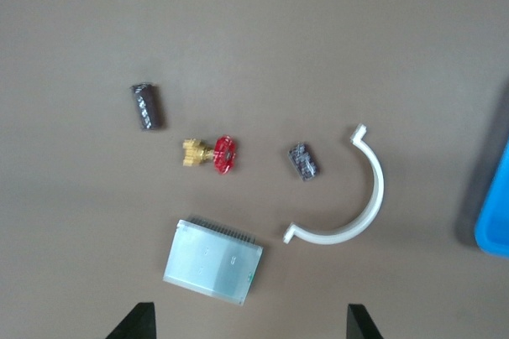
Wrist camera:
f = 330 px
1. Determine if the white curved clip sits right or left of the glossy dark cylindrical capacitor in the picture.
right
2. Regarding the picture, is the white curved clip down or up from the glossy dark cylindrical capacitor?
down
